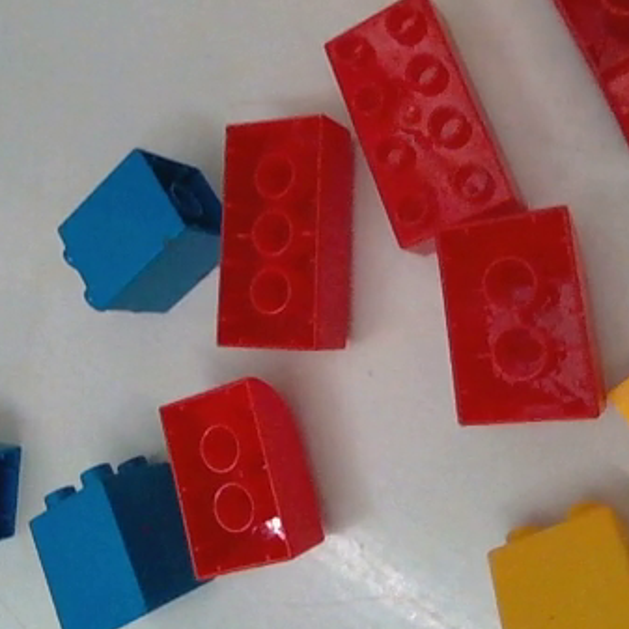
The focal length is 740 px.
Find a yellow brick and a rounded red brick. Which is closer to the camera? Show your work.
Yellow brick: at (579, 596), depth: about 15.5 cm
Rounded red brick: at (245, 476), depth: about 19.8 cm
Compare the depths: 15.5 < 19.8
Closer to the camera: yellow brick
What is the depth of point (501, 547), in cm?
17.5
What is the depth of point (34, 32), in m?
0.290
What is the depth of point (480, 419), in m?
0.171
